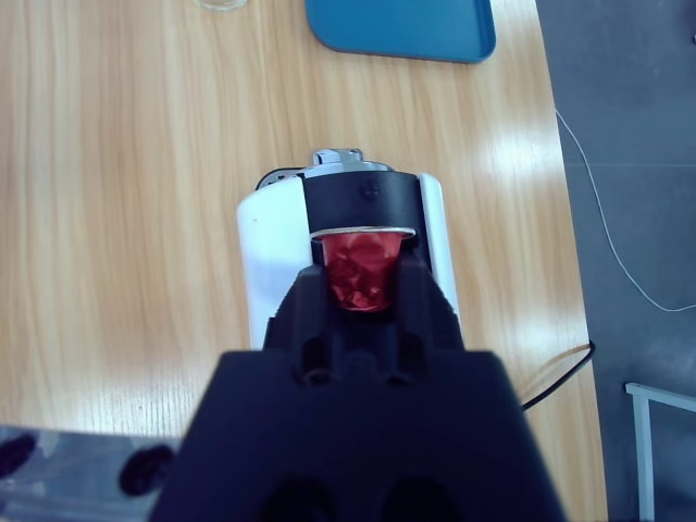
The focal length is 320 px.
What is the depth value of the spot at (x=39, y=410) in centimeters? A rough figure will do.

~26 cm.

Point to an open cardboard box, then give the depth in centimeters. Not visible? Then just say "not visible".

not visible

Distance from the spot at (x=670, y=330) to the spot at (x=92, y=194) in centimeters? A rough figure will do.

~222 cm.

